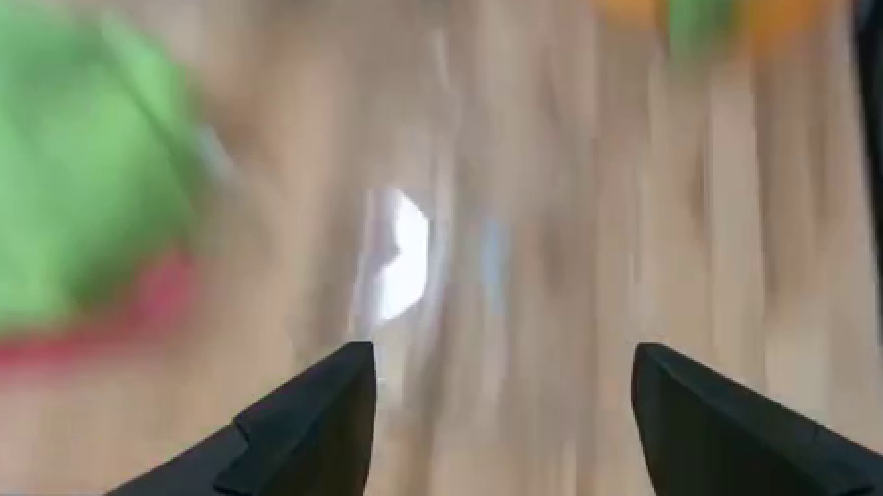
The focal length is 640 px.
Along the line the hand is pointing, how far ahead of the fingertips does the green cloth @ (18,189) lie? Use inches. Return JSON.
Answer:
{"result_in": 8.6}
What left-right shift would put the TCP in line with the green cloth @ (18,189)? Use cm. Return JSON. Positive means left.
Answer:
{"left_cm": 23.3}
